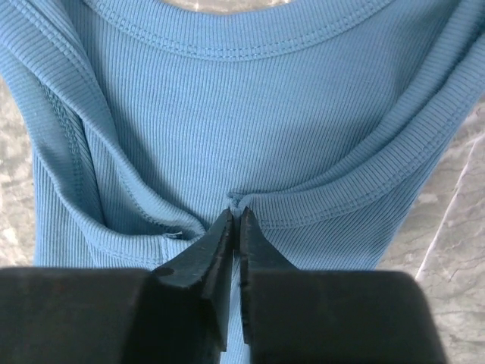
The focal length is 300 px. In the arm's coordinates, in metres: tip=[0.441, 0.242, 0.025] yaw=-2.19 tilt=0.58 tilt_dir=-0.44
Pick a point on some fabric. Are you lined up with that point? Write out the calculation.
Fabric: pixel (308, 113)
Where the gripper would land: (239, 213)
Gap right in the picture ≈ 0.031 m
Gap up in the picture ≈ 0.051 m
Picture right, in the arm's axes = (cos(yaw), sin(yaw)) = (cos(-2.19), sin(-2.19)) = (-0.580, -0.814)
Picture up, in the arm's axes = (-sin(yaw), cos(yaw)) = (0.814, -0.580)
Move = gap right × picture right + gap up × picture up = 0.031 × (-0.580, -0.814) + 0.051 × (0.814, -0.580) = (0.024, -0.055) m
Goal = tip + move = (0.441, 0.242) + (0.024, -0.055) = (0.465, 0.187) m
Distance to move = √(0.024² + (-0.055)²) = 0.060 m
Lined up (within 0.02 m)? 0.060 ≥ 0.02, so no
